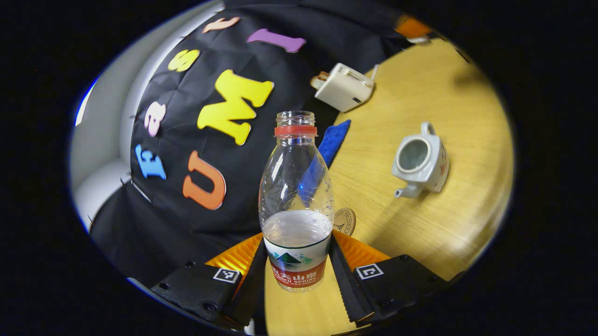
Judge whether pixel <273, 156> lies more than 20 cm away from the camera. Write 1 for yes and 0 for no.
0

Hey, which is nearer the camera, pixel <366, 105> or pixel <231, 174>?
pixel <366, 105>

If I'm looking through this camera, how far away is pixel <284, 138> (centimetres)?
9.7

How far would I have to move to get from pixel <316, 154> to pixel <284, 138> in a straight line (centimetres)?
2.5

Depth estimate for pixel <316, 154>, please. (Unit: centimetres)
10.1

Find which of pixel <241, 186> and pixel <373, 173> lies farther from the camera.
pixel <241, 186>

